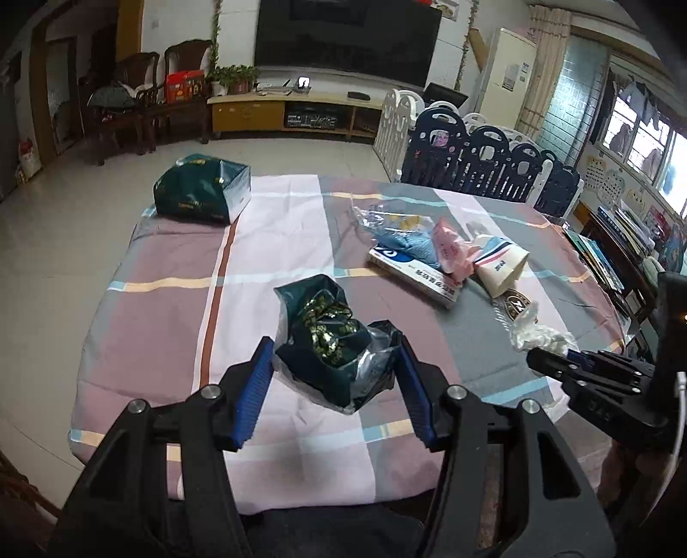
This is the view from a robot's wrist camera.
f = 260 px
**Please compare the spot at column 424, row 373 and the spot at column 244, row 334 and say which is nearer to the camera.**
spot at column 424, row 373

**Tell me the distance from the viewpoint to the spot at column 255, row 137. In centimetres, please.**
202.5

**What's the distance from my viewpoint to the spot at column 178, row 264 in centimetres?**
31.8

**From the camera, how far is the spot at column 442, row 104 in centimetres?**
183.1

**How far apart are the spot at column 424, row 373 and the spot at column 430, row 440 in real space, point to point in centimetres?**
2.9

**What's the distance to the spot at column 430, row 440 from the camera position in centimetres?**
6.2

